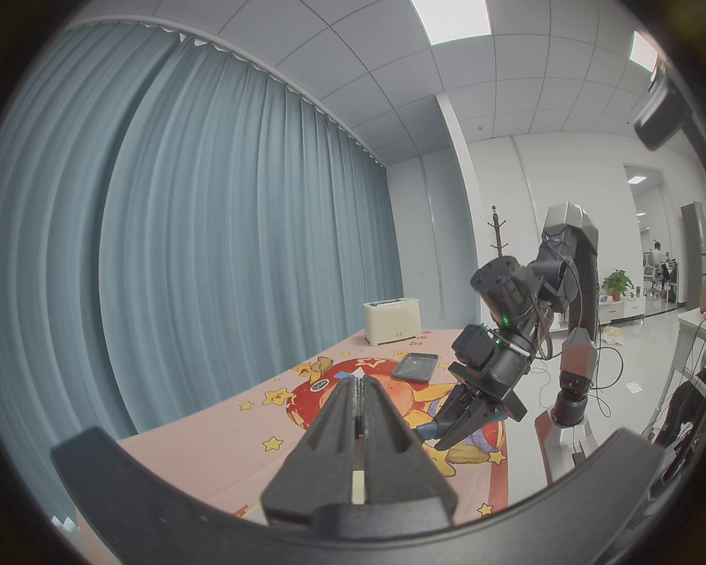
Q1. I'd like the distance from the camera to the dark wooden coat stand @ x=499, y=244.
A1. 206.8 cm

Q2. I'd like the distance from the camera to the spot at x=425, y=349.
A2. 63.0 cm

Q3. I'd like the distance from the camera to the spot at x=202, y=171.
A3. 71.1 cm

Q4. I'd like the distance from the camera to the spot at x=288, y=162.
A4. 118.3 cm

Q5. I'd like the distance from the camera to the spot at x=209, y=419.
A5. 30.2 cm

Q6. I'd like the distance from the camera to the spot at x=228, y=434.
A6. 26.7 cm

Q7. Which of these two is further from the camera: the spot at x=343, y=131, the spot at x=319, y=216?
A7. the spot at x=343, y=131

